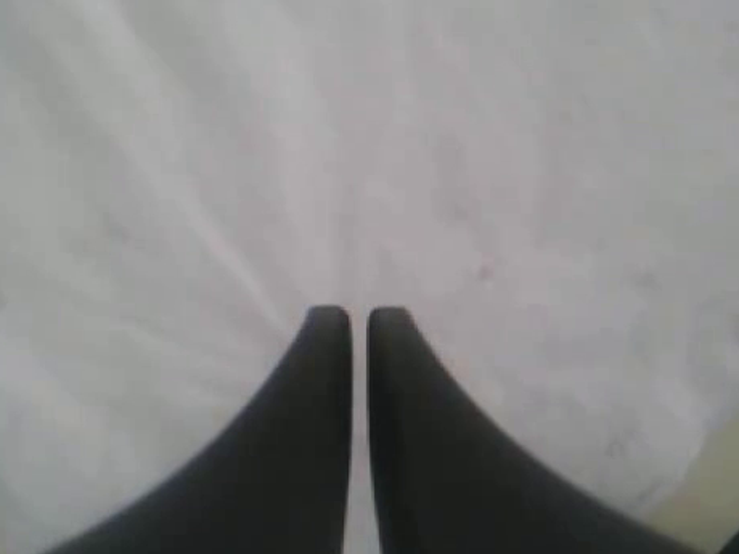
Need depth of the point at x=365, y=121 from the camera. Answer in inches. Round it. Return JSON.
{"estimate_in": 9}
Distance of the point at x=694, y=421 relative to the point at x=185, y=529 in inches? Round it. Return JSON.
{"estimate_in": 10}
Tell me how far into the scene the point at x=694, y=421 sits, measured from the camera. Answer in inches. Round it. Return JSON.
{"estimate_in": 11}
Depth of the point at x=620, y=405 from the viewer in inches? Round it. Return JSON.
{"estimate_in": 10}
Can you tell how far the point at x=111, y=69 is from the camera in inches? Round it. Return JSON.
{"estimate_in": 8}
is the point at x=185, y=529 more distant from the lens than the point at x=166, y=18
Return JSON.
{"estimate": false}
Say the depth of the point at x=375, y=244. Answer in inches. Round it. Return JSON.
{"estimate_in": 9}
